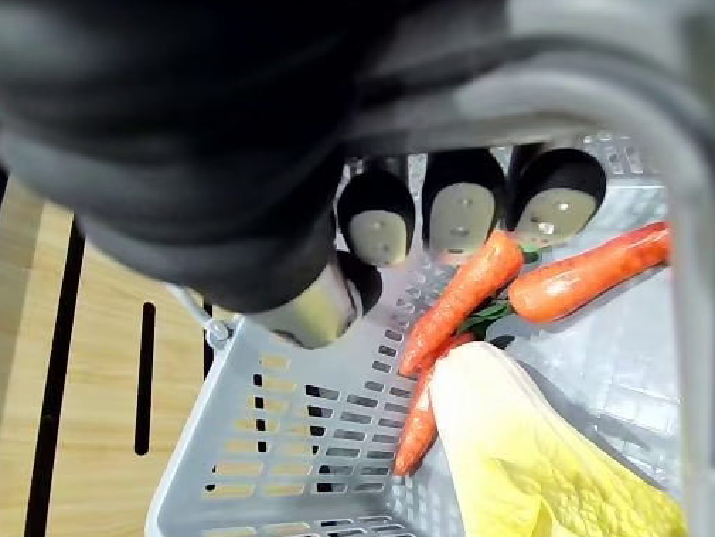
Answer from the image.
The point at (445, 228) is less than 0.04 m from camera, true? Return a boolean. False
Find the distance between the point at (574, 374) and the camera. That's 0.291 m.
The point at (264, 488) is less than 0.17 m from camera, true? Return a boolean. False
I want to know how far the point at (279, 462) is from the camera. Maybe 0.308 m.
